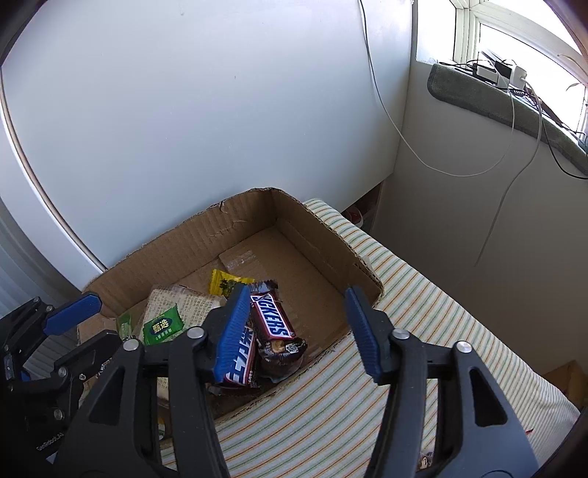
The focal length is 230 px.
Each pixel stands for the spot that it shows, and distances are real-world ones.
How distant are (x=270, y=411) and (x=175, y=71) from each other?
29.6 cm

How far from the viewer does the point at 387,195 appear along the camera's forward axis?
0.615m

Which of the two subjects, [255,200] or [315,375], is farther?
[255,200]

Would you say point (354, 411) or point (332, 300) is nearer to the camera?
point (354, 411)

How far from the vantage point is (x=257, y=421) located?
5.44 inches

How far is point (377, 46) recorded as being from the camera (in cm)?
25.9

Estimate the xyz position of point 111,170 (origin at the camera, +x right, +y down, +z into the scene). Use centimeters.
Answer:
(-15.8, -5.4, 14.2)

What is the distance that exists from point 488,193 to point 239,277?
509 millimetres

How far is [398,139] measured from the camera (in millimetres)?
481

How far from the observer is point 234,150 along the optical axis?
22.7cm

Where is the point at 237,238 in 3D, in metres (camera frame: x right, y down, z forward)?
(-0.066, 0.007, 0.256)

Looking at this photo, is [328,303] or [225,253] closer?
[328,303]

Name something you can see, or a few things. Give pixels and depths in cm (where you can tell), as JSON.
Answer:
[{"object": "white wall", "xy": [183, 128], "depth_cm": 17.3}, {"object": "striped cloth", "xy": [422, 331], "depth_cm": 18.0}, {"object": "yellow packet", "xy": [224, 283], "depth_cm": 22.2}, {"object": "green candy packet", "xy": [162, 325], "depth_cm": 15.0}, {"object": "shallow cardboard box", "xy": [323, 235], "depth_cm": 20.2}, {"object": "window ledge", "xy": [519, 106]}]

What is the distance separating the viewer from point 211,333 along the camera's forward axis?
76 millimetres

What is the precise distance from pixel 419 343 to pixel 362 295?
0.040m

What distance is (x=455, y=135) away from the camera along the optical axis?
35.8cm

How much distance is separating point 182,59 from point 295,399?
0.990 ft

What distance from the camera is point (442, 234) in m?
0.507
